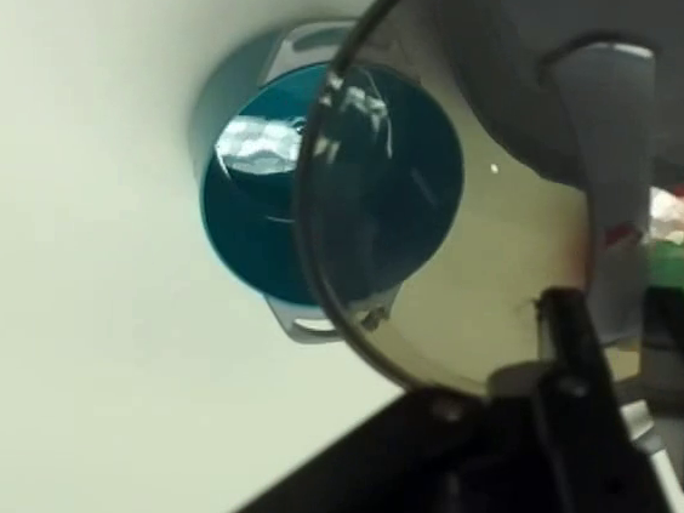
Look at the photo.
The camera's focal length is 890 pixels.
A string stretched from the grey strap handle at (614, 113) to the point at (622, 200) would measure 0.018 meters.
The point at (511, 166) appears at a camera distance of 0.180 meters.
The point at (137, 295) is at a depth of 0.479 meters.
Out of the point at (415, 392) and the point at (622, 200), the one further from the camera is the point at (622, 200).
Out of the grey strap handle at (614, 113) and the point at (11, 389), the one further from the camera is the point at (11, 389).
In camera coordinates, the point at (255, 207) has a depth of 0.394 meters.
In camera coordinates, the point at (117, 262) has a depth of 0.468 meters.
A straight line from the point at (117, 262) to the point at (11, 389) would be 0.090 meters long.
